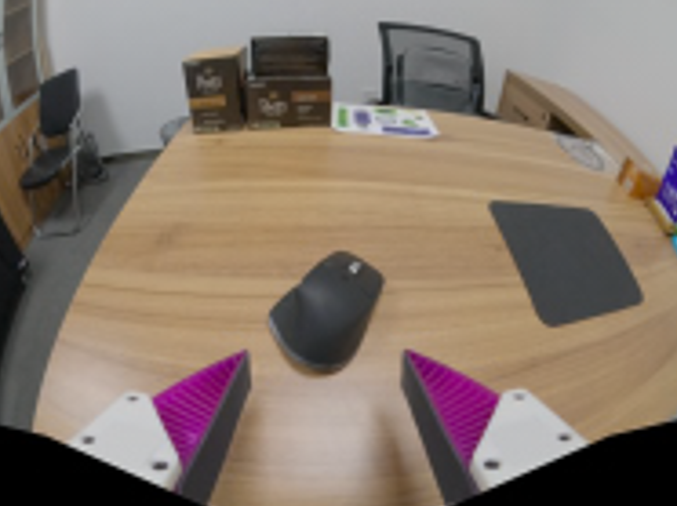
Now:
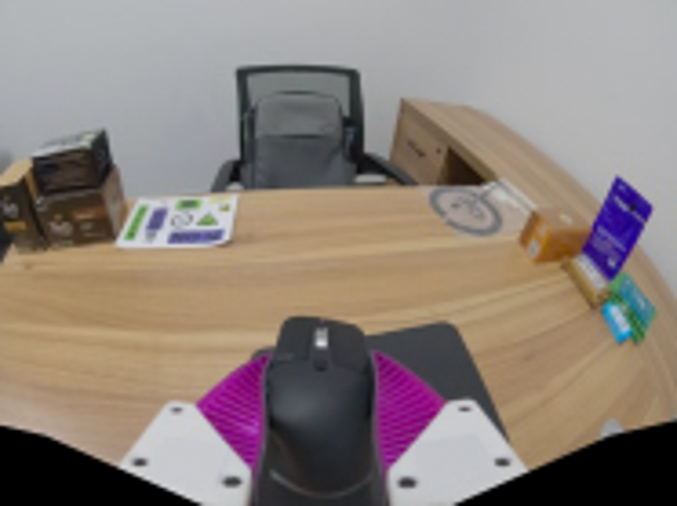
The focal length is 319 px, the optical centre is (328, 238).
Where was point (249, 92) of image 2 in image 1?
[391, 44]
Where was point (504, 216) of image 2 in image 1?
[604, 162]
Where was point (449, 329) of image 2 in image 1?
[591, 213]
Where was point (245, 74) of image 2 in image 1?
[386, 28]
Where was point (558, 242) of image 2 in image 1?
[642, 184]
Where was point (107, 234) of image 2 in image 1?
[323, 119]
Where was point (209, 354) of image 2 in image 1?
[458, 201]
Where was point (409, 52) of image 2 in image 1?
[507, 31]
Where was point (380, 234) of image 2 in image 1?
[535, 153]
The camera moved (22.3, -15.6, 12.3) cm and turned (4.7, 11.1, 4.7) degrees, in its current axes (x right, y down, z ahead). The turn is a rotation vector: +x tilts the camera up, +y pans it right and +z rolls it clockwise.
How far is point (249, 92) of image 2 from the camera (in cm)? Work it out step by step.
Same point in image 1: (391, 44)
Lens distortion: too large to triangulate
Estimated depth: about 91.4 cm
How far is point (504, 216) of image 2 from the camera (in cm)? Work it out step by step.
Same point in image 1: (604, 162)
Lens distortion: too large to triangulate
Estimated depth: about 60.5 cm
